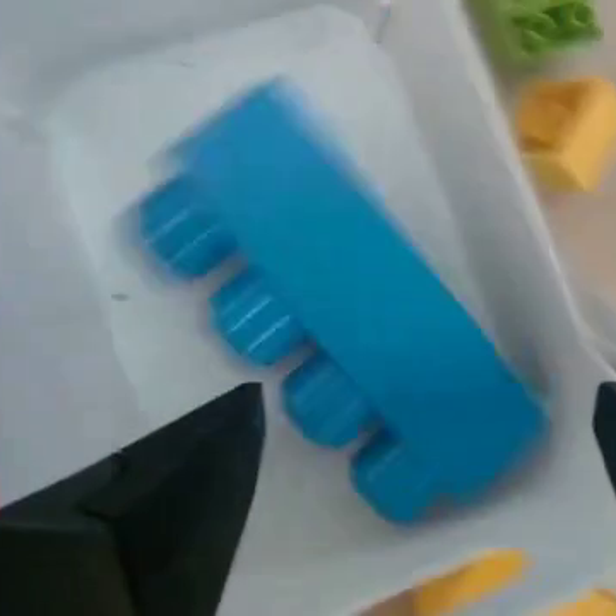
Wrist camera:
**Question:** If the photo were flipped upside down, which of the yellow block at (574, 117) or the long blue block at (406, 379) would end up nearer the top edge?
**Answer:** the long blue block

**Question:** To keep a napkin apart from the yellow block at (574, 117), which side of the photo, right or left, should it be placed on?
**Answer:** left

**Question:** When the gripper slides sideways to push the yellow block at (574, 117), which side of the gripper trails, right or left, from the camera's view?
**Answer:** left

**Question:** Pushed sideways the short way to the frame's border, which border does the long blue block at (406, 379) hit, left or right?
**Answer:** right

